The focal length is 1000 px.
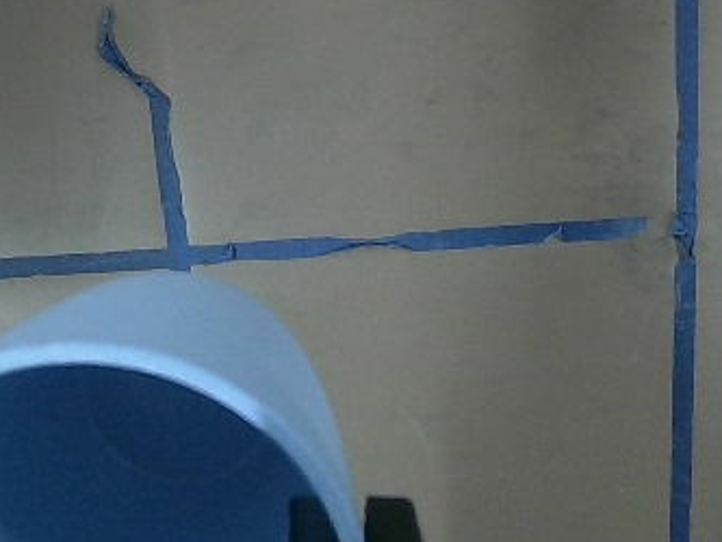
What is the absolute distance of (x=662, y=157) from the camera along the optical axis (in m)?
0.464

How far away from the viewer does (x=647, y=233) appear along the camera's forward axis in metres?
0.475

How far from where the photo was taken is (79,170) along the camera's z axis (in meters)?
0.461

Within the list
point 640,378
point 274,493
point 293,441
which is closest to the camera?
point 293,441

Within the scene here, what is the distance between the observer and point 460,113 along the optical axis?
0.456 m

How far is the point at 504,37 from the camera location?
0.445 meters

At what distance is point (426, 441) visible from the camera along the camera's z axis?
507mm

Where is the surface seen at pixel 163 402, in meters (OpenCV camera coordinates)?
(-0.045, 0.030, 0.229)

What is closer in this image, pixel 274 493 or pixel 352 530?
pixel 352 530

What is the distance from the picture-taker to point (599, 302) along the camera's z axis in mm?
485

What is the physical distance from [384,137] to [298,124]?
0.040 meters

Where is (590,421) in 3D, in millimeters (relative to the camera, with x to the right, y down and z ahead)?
(111, 73, 504)

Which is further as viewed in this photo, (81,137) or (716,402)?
(716,402)

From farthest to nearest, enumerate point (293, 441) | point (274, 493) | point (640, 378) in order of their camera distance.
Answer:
point (640, 378), point (274, 493), point (293, 441)

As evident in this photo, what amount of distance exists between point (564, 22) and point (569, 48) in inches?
0.46

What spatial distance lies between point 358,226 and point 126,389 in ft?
0.832

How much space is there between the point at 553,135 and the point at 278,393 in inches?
13.33

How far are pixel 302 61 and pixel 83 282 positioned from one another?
0.150 m

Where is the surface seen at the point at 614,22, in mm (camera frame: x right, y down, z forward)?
(112, -110, 444)

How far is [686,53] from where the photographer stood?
1.474 feet

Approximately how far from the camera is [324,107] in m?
0.454

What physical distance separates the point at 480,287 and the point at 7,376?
31.1 cm

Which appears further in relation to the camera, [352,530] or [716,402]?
[716,402]
